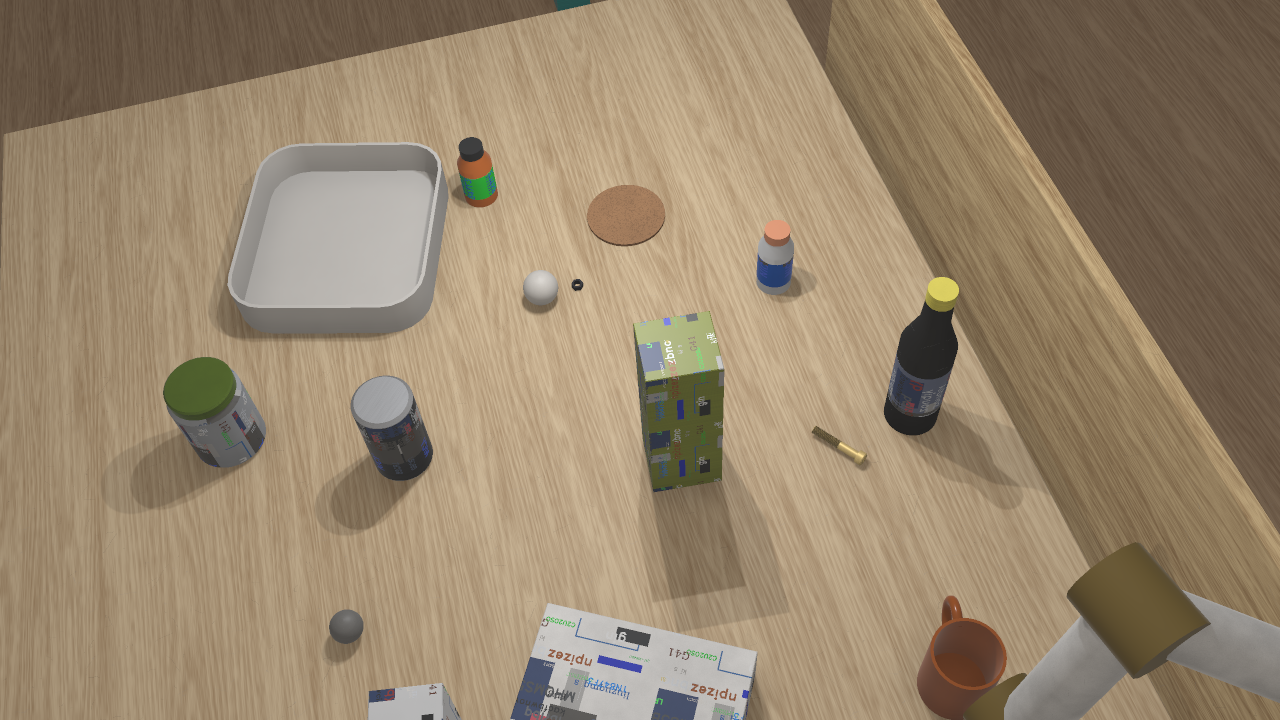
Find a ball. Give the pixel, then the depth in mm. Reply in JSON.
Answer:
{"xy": [346, 626], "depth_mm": 1234}

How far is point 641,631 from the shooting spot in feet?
3.88

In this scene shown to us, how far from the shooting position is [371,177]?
162.0 cm

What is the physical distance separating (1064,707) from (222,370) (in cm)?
90.1

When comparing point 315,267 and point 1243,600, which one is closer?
point 1243,600

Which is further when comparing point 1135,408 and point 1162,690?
point 1162,690

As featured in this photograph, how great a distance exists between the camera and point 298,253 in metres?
1.55

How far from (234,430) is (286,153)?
43.6cm

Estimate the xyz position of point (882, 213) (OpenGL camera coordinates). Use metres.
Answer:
(0.308, 0.186, -1.550)

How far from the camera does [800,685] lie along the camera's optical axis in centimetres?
121.3

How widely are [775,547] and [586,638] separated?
239mm

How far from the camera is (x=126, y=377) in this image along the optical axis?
4.787ft

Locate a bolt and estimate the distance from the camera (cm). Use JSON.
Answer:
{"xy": [841, 445], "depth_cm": 135.0}

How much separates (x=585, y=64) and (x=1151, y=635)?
3.770 ft

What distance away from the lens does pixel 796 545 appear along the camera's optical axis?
51.11 inches

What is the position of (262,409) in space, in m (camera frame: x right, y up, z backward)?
(-0.441, -0.058, -1.425)

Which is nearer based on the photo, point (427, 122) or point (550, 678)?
point (550, 678)

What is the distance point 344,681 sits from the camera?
1236 millimetres

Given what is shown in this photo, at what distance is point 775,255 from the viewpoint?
1426mm
